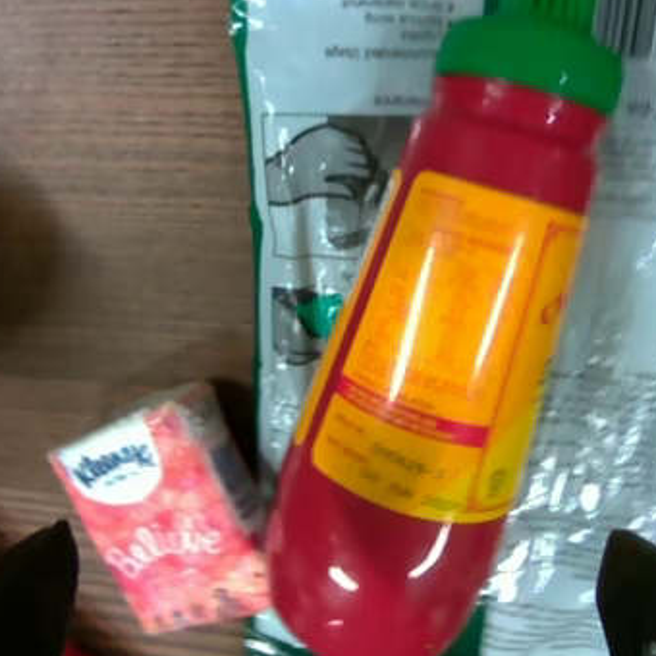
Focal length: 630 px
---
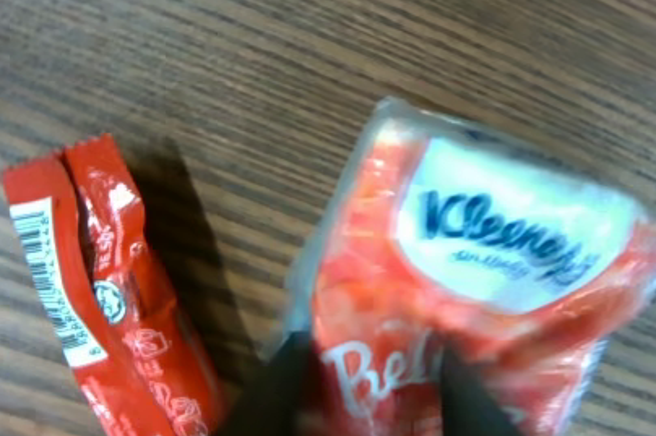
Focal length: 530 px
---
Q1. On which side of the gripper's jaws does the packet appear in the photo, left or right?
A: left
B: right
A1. A

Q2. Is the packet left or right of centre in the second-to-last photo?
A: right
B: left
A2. B

